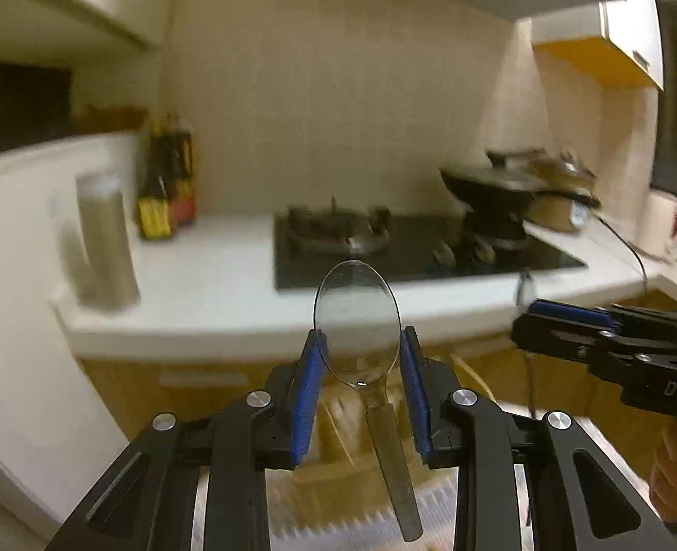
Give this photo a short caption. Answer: A robot gripper holds up a utensil in a home kitchen.
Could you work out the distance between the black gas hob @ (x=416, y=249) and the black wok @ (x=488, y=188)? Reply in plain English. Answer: Between the black gas hob @ (x=416, y=249) and the black wok @ (x=488, y=188), the distance is 8.8 inches.
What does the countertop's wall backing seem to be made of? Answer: Beige tiles
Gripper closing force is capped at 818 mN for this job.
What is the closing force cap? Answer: 818 mN
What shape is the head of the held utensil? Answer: It is a rounded oval.
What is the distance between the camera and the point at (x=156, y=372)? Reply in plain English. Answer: The distance from the camera to the point at (x=156, y=372) comes out to 15.8 inches.
